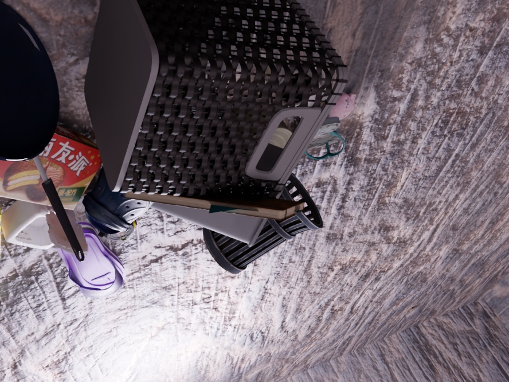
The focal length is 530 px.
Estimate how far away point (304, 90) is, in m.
0.929
